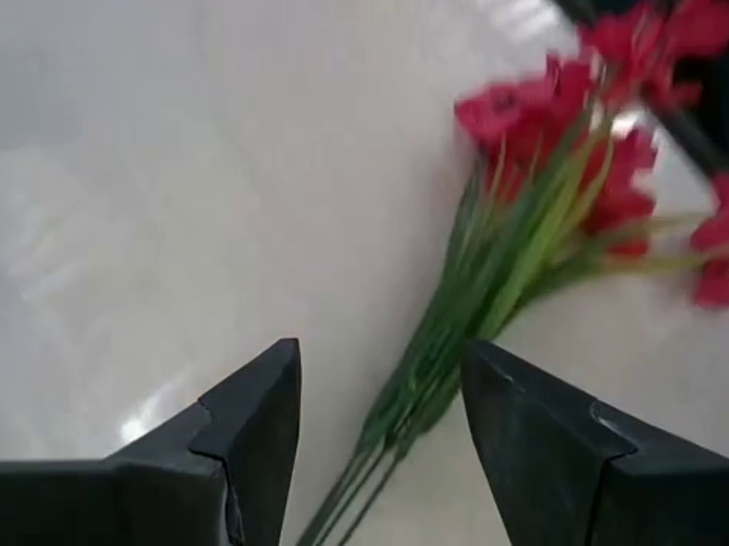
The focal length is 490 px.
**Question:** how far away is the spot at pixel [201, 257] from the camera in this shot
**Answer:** It's about 194 mm away.

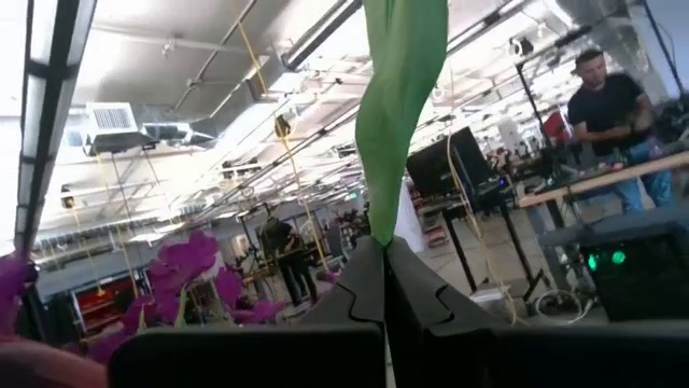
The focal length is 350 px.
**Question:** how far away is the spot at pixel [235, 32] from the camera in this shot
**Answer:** It's about 3163 mm away.

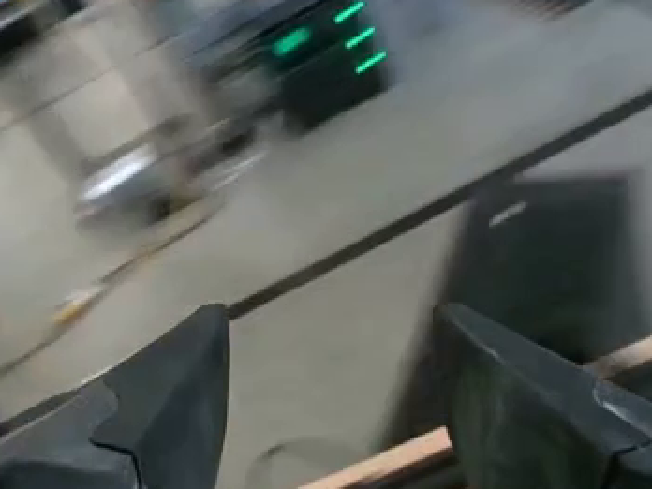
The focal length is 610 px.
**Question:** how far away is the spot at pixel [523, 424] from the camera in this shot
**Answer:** It's about 77 mm away.

